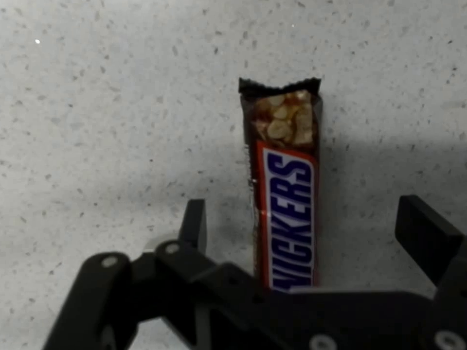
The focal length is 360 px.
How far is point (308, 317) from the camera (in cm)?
7.7
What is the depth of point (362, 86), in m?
0.158
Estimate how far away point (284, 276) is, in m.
0.159
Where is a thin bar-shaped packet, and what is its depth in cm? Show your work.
Location: (281, 110)
Edges: (249, 185), (318, 185)
Size in pixels = 318 - 249 = 69 px
Actual size ≈ 2.9 cm
Distance = focal length × actual size / size in pixels = 360 × 2.9 / 69 = 15.1 cm
